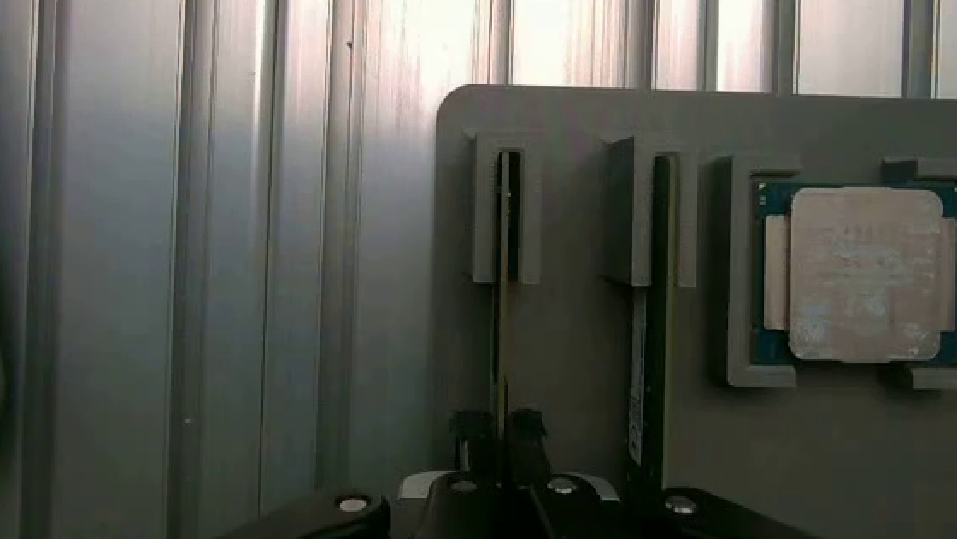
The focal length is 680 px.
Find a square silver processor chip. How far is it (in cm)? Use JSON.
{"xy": [872, 248], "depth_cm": 16.5}
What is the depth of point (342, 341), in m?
0.181
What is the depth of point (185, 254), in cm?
18.1
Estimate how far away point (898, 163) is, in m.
0.174
